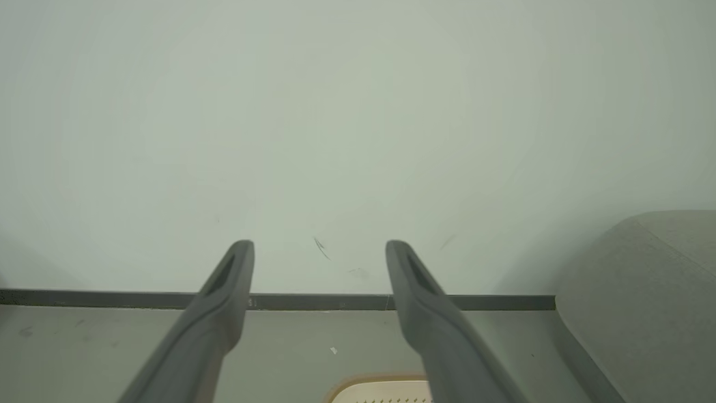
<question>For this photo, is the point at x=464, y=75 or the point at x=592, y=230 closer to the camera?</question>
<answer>The point at x=464, y=75</answer>
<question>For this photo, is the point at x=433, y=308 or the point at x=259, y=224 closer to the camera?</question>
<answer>The point at x=433, y=308</answer>
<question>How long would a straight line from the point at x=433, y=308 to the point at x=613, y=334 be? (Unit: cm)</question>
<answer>60.9 centimetres</answer>
